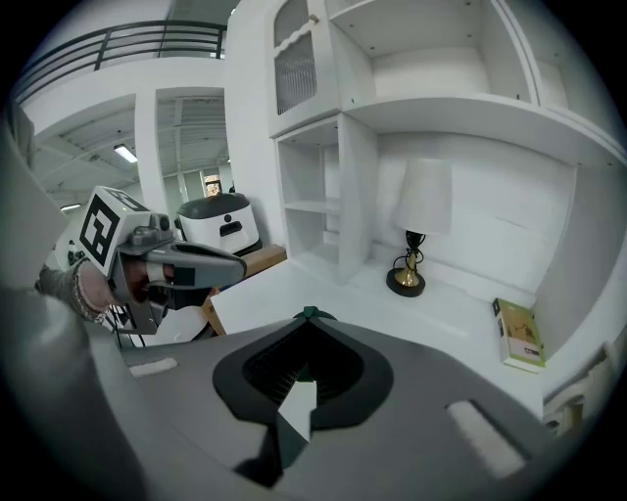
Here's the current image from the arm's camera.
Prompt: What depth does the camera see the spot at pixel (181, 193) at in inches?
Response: 163.4in

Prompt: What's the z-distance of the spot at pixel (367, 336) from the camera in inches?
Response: 2.8in

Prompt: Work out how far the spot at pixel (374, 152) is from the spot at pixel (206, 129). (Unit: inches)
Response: 153.4in

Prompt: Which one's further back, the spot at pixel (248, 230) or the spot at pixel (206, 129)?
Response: the spot at pixel (206, 129)

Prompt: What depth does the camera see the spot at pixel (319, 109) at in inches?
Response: 11.3in

